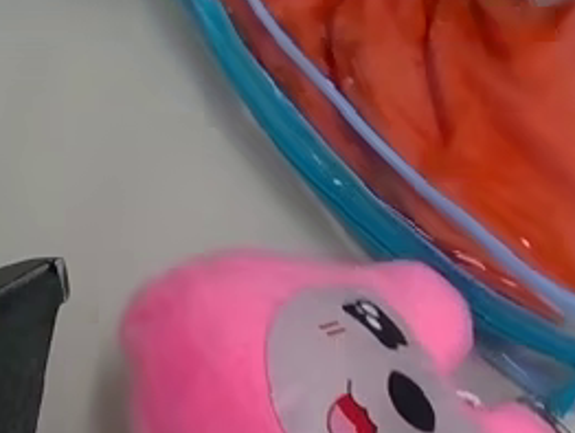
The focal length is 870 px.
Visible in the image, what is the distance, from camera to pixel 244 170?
278 mm

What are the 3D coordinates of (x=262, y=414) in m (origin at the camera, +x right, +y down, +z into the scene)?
(-0.004, 0.036, 0.157)

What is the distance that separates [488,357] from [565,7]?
131 mm

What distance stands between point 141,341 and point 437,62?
143mm

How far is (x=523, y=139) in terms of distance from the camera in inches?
10.20

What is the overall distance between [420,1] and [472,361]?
122mm

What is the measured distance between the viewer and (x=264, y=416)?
0.16 m

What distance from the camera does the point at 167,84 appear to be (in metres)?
0.30

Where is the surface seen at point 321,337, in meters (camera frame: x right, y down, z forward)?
(0.007, 0.024, 0.171)

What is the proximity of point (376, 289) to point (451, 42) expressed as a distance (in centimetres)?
11.0

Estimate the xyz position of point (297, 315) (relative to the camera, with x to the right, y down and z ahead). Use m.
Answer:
(0.002, 0.020, 0.174)

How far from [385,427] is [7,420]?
88 mm

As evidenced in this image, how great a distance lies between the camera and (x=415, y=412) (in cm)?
16.4

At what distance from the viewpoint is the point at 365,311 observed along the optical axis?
18.3 cm

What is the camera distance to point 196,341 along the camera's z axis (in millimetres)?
167

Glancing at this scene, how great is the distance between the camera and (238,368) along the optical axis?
0.535 feet

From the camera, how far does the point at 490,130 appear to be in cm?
26.1
